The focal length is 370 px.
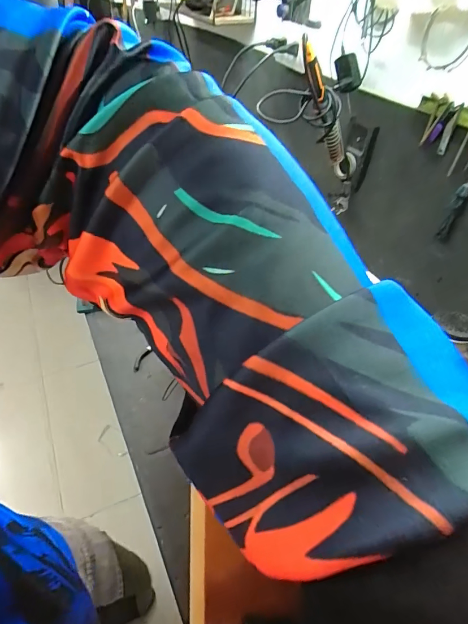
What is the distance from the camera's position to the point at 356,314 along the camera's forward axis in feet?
0.332

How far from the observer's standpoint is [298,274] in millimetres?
108

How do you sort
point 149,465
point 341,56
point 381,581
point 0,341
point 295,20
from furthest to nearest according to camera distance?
point 0,341 > point 295,20 > point 341,56 > point 149,465 > point 381,581

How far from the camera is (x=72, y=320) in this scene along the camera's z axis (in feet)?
4.478

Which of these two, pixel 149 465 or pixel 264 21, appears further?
pixel 264 21

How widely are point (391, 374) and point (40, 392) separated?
5.188ft

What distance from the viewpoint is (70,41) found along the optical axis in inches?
5.39

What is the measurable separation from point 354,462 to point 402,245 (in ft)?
2.233

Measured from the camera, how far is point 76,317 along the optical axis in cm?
135.9

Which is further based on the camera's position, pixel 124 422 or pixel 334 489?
pixel 124 422

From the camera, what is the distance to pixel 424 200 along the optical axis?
633 mm

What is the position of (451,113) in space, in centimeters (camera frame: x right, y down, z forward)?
(32.3, -29.5, 55.3)

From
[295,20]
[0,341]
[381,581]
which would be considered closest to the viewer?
[381,581]

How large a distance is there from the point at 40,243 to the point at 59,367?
1.416 m

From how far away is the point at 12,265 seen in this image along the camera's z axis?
210 mm

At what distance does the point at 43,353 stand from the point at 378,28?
139.5 cm

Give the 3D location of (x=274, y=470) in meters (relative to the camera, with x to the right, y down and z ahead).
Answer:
(0.010, 0.040, 0.094)

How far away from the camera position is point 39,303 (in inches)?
53.06

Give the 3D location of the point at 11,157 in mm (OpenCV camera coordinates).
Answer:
(-79, -55, 133)

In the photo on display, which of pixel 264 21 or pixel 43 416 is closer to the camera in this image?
pixel 264 21

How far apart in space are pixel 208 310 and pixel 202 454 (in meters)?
0.042

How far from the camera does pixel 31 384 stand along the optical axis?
142.8 cm

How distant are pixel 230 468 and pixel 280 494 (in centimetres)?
1.6
